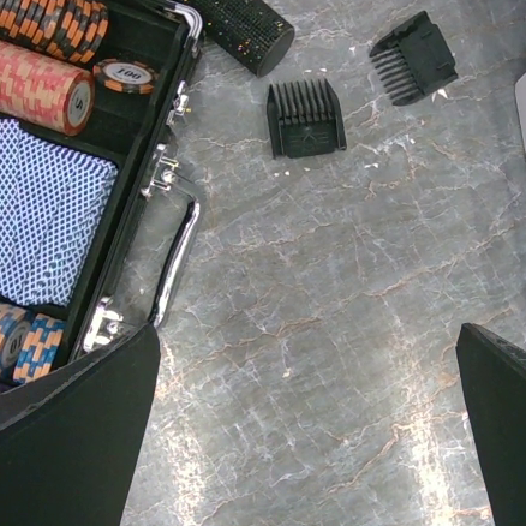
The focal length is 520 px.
1. If a spotlight sweeping sideways lit the square-set comb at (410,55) first and then the poker chip at (124,75), which way was it moving, right or left?
left
2. If this photo is mirrored horizontally, which side of the poker chip at (124,75) will the square-set comb be on, right or left?
left
